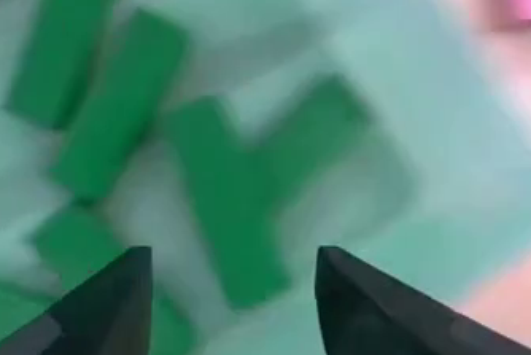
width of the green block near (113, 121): 0.024 meters
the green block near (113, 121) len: 0.073 meters
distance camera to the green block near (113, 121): 0.191 meters
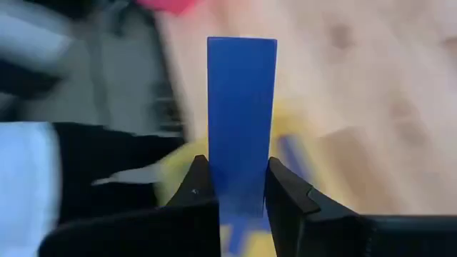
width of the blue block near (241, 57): 0.023 meters
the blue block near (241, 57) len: 0.068 meters
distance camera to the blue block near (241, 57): 0.079 meters
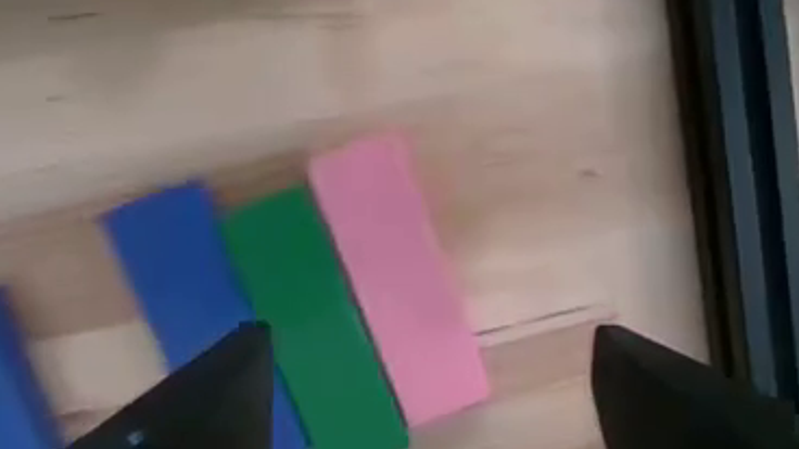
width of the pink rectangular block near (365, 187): 0.025 meters
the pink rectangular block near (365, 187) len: 0.076 meters
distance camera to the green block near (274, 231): 0.179 meters
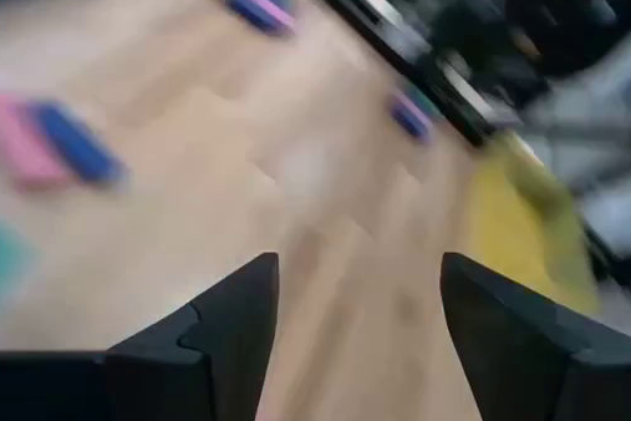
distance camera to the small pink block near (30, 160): 0.276 meters
